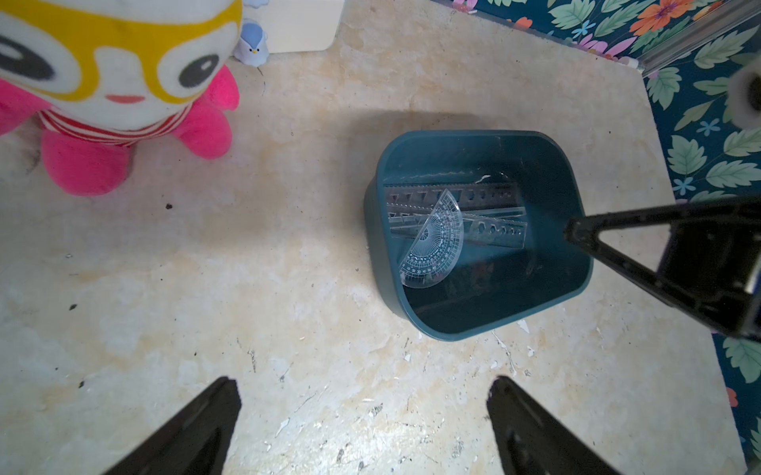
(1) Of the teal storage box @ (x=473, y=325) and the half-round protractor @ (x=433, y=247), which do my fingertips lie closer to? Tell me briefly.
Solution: The closer one is the teal storage box.
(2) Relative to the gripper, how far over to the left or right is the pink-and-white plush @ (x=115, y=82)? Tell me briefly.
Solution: It comes to 9.9 cm to the left.
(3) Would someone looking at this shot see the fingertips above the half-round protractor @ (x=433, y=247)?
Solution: No.
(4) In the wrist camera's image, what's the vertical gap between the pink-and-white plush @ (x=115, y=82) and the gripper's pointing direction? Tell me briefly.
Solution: Nudge it 9.3 cm up.
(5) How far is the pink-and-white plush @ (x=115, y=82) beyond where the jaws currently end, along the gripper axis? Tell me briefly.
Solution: About 5.7 cm along the axis.
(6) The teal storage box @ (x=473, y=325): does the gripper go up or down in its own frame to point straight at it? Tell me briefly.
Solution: Shift down.
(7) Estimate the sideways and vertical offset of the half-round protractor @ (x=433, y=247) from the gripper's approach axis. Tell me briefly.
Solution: Go 6.9 cm to the right and 4.8 cm down.
